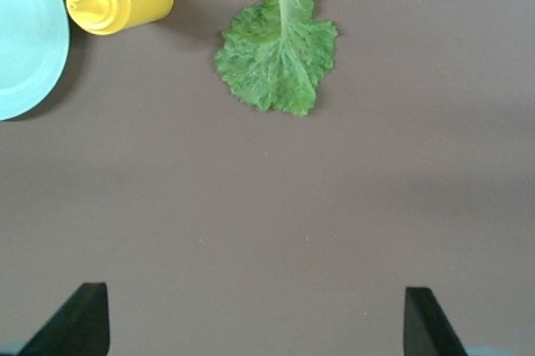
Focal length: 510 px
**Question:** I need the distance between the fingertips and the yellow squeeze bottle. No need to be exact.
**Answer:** Approx. 27cm

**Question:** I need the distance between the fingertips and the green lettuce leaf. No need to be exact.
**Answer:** Approx. 36cm

